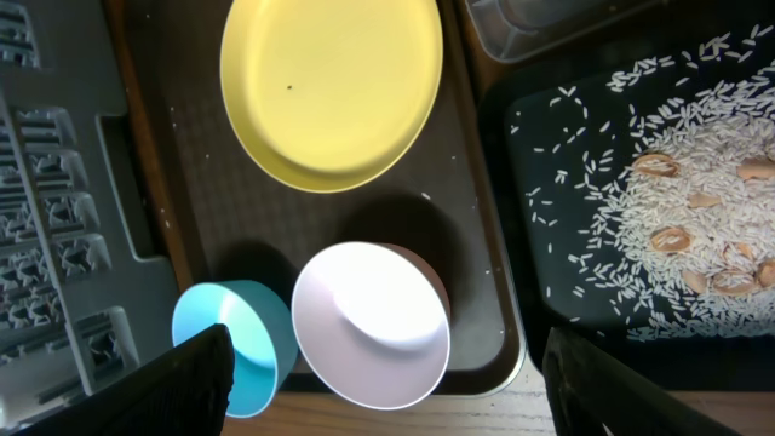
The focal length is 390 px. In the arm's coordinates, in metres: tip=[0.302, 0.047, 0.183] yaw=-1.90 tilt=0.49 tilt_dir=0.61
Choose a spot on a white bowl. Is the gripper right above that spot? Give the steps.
White bowl: at (369, 307)
Going straight down, the gripper lands at: (493, 234)
Offset right in the image ≈ -0.095 m
Offset up in the image ≈ -0.069 m
Image right, in the arm's axes = (cos(yaw), sin(yaw)) = (cos(-1.90), sin(-1.90)) = (-0.323, -0.946)
Image up, in the arm's axes = (-sin(yaw), cos(yaw)) = (0.946, -0.323)
Move = offset right × image right + offset up × image up = -0.095 × (-0.323, -0.946) + (-0.069) × (0.946, -0.323) = (-0.035, 0.112) m
New position = tip + move = (0.302, 0.047) + (-0.035, 0.112) = (0.267, 0.159) m
Distance to move = √((-0.035)² + 0.112²) = 0.117 m
Lined up (within 0.02 m)? 0.117 ≥ 0.02, so no
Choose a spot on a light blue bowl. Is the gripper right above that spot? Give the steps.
Light blue bowl: at (257, 344)
Going straight down, the gripper lands at: (493, 234)
Offset right in the image ≈ -0.216 m
Offset up in the image ≈ -0.128 m
Image right, in the arm's axes = (cos(yaw), sin(yaw)) = (cos(-1.90), sin(-1.90)) = (-0.323, -0.946)
Image up, in the arm's axes = (-sin(yaw), cos(yaw)) = (0.946, -0.323)
Move = offset right × image right + offset up × image up = -0.216 × (-0.323, -0.946) + (-0.128) × (0.946, -0.323) = (-0.051, 0.246) m
New position = tip + move = (0.302, 0.047) + (-0.051, 0.246) = (0.251, 0.293) m
Distance to move = √((-0.051)² + 0.246²) = 0.251 m
Lined up (within 0.02 m)? 0.251 ≥ 0.02, so no
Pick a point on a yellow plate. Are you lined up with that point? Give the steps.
Yellow plate: at (332, 61)
Going straight down, the gripper lands at: (493, 234)
Offset right in the image ≈ -0.125 m
Offset up in the image ≈ 0.120 m
Image right, in the arm's axes = (cos(yaw), sin(yaw)) = (cos(-1.90), sin(-1.90)) = (-0.323, -0.946)
Image up, in the arm's axes = (-sin(yaw), cos(yaw)) = (0.946, -0.323)
Move = offset right × image right + offset up × image up = -0.125 × (-0.323, -0.946) + 0.120 × (0.946, -0.323) = (0.154, 0.079) m
New position = tip + move = (0.302, 0.047) + (0.154, 0.079) = (0.456, 0.126) m
Distance to move = √(0.154² + 0.079²) = 0.173 m
Lined up (within 0.02 m)? 0.173 ≥ 0.02, so no
